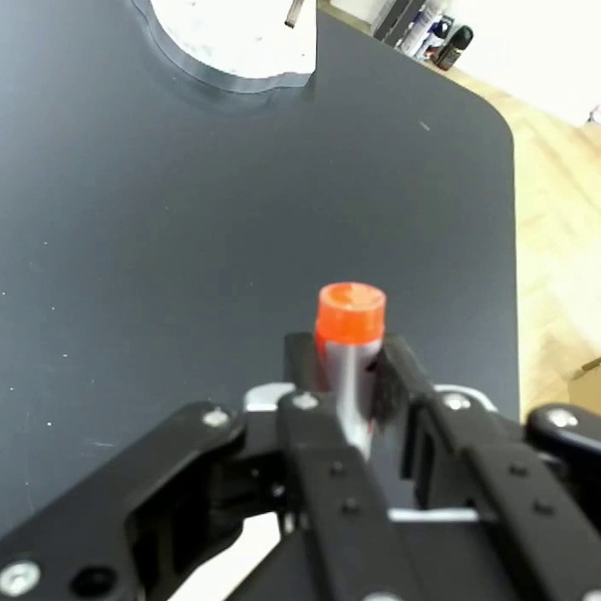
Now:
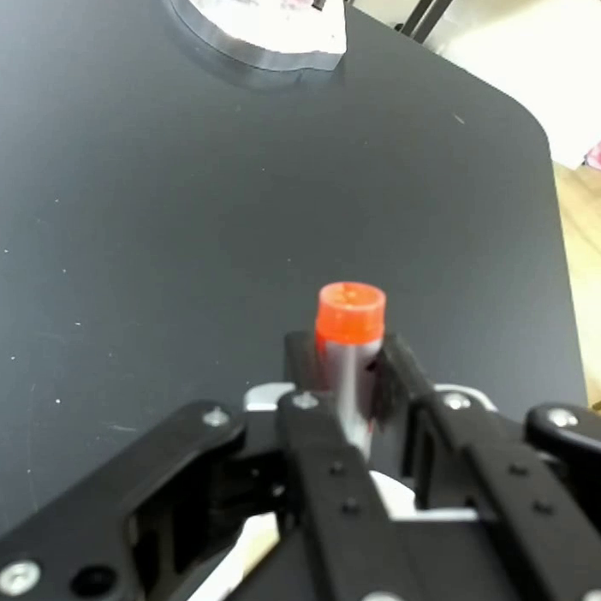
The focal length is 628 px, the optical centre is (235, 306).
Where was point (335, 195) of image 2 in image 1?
[298, 216]
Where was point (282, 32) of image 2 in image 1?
[254, 57]
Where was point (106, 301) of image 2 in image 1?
[89, 333]
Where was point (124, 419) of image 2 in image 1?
[104, 436]
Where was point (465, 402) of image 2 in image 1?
on the gripper
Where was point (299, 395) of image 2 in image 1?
on the gripper
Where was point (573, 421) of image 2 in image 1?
on the gripper
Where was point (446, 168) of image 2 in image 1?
[408, 179]
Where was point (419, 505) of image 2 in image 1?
moved
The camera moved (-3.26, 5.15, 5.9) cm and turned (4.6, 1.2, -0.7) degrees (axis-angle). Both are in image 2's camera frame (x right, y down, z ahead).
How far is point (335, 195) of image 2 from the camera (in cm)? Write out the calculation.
Match in image 1: (298, 216)
Lens distortion: small
With the camera's turn undone = (298, 216) rotated by (-4.6, -1.2, 0.7) degrees = (285, 268)
Parallax in y = 268 - 195 = 73 px
Pixels from centre = 268 - 306 = -38 px
Depth = (focal length × move down - pixels from centre × move ahead) / parallax = (628 × 5.15 - (-38) × 5.9) / 73 = (3234.2 - (-224.2)) / 73 = 3458.4 / 73 = 47.4 cm
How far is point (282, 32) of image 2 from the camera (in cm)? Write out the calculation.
Match in image 1: (254, 57)
Lens distortion: small
With the camera's turn undone = (254, 57) rotated by (-4.6, -1.2, 0.7) degrees = (243, 114)
Parallax in y = 114 - 32 = 82 px
Pixels from centre = 114 - 306 = -192 px
Depth = (focal length × move down - pixels from centre × move ahead) / parallax = (628 × 5.15 - (-192) × 5.9) / 82 = (3234.2 - (-1132.8)) / 82 = 4367 / 82 = 53.3 cm
